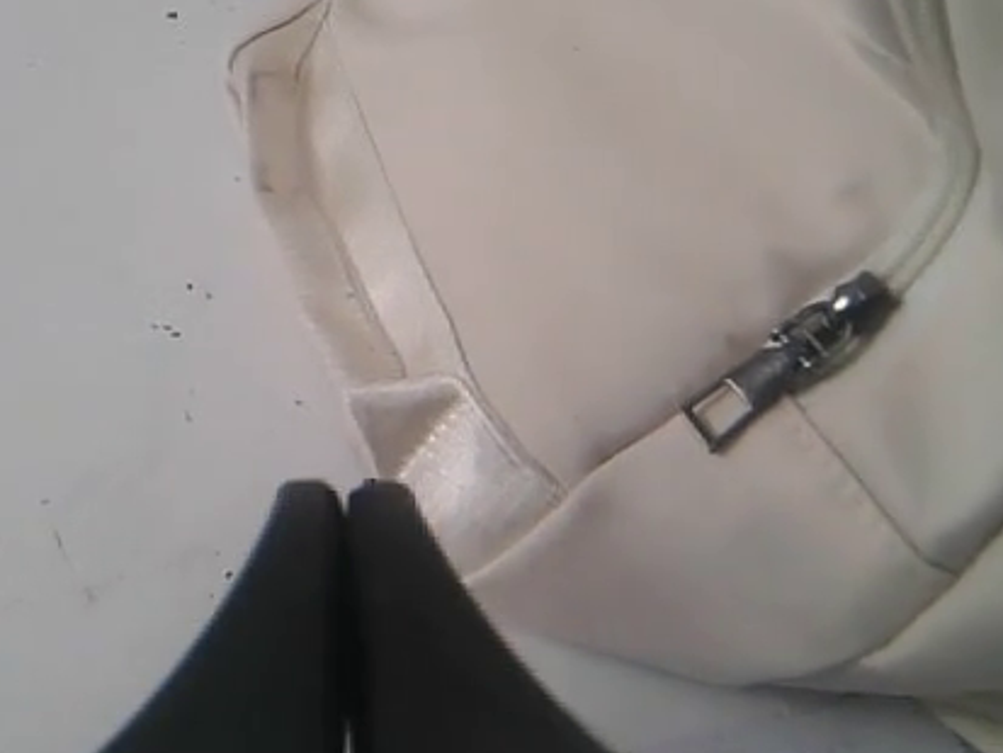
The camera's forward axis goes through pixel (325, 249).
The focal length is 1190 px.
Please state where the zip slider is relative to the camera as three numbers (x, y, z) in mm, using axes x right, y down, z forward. [86, 17, 215]
